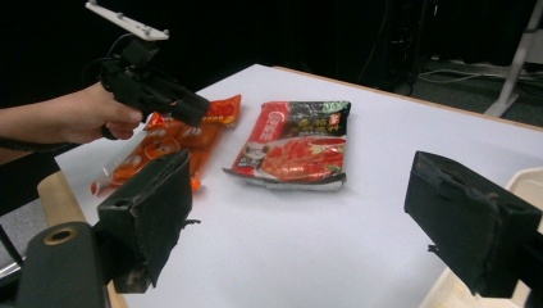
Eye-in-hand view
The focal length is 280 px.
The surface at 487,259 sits 2.6 inches from the camera.
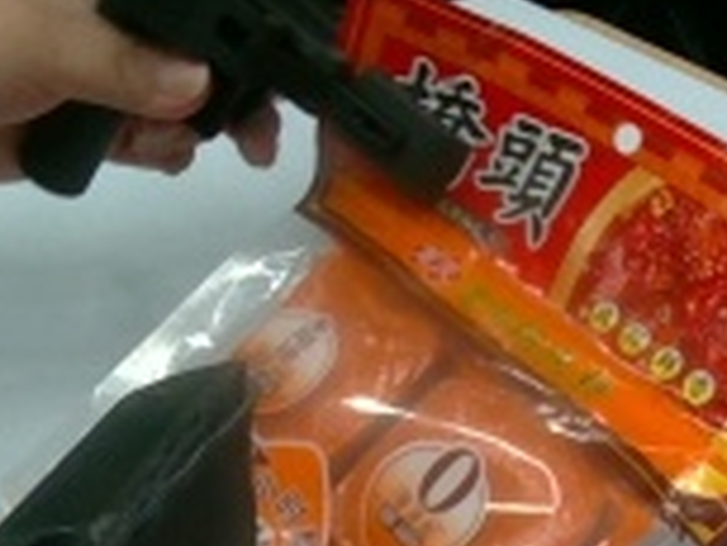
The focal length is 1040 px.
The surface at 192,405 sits 3.6 inches from the camera.
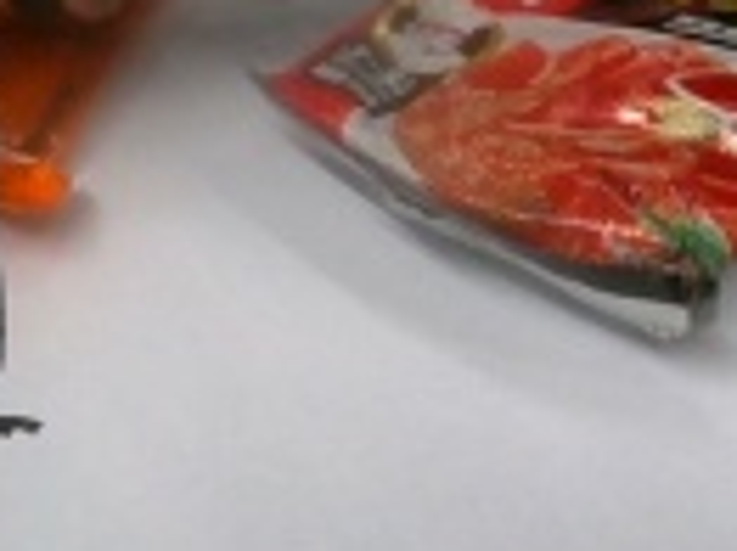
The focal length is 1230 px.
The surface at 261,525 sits 11.3 inches from the camera.
